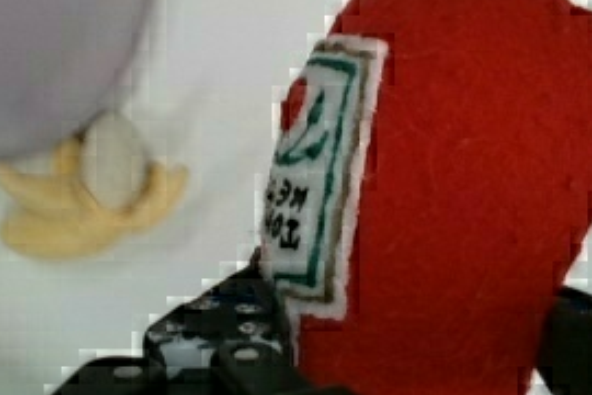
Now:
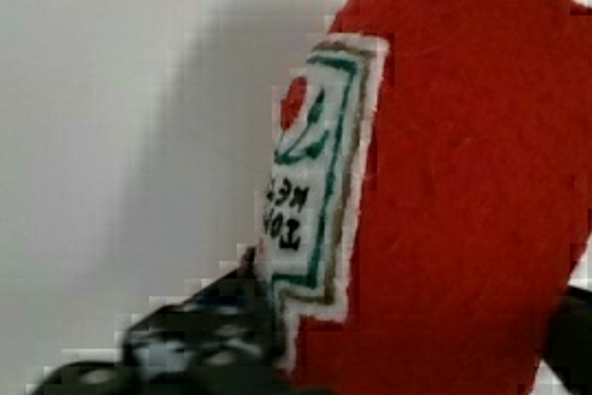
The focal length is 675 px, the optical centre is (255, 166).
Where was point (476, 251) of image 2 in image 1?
moved
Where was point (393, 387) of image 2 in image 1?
moved
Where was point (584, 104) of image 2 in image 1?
moved
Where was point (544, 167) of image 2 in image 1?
moved
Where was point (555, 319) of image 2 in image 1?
on the gripper
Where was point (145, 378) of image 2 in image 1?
on the gripper
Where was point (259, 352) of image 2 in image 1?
on the gripper
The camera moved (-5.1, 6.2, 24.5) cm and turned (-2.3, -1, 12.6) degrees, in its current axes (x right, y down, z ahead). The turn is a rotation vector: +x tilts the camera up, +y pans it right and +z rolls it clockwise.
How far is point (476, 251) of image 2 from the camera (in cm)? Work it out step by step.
Match in image 1: it moved, so can't triangulate
Depth by eye ≈ 13.7 cm
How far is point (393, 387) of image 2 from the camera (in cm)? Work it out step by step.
Match in image 1: it moved, so can't triangulate
Depth by eye ≈ 14.6 cm
